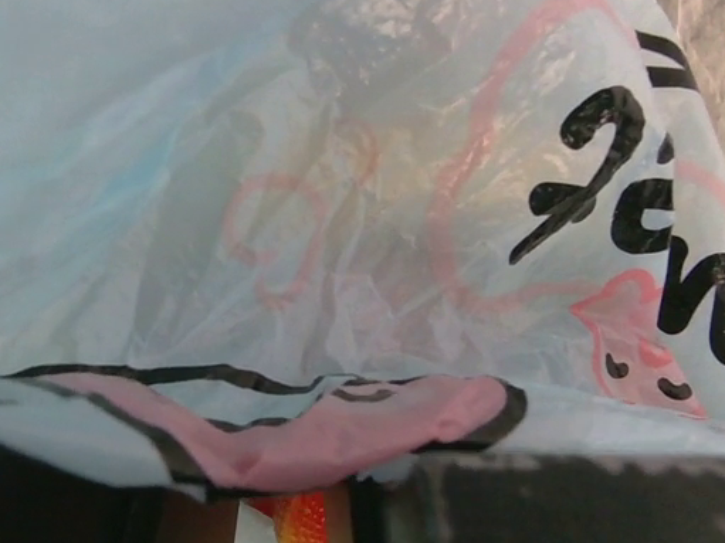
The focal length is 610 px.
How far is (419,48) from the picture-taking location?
0.204 meters

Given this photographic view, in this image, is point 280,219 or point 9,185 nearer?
point 9,185

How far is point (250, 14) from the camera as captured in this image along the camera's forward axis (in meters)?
0.193

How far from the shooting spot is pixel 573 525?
3.3cm

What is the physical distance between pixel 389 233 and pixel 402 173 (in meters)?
0.021

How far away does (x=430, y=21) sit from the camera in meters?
0.203

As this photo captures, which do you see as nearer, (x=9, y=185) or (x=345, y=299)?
(x=9, y=185)

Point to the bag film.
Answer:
(278, 203)

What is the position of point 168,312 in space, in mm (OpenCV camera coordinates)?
(-61, 13, 186)

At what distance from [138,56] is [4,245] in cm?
6.9

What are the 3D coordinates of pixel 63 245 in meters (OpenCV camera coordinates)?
(-0.090, -0.008, 0.176)

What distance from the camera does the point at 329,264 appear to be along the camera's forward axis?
20.5cm

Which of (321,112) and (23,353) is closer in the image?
(23,353)

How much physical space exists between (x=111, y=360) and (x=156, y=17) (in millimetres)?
106

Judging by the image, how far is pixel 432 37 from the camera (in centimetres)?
20.4

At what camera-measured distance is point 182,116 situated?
18.8 cm

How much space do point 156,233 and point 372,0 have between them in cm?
10.4

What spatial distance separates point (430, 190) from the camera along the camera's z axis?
212mm
